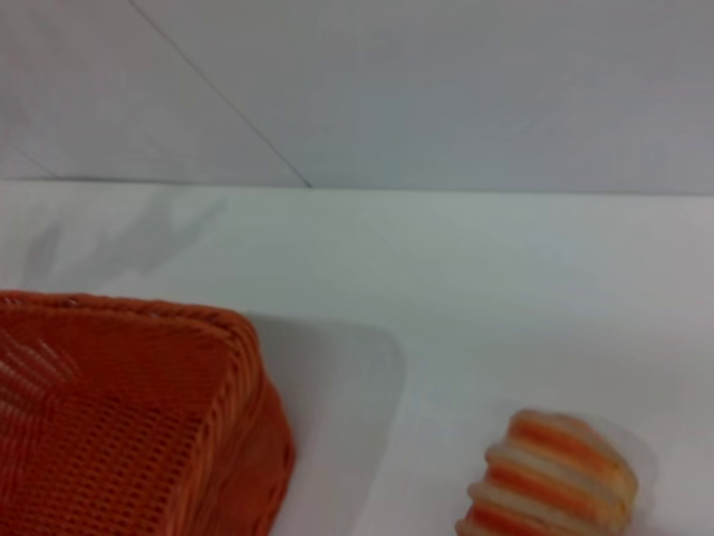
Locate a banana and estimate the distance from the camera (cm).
I can't answer that: there isn't a banana in the photo.
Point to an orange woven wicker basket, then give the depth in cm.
<123, 424>, 46.7 centimeters
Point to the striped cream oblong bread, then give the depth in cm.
<553, 475>, 29.1 centimeters
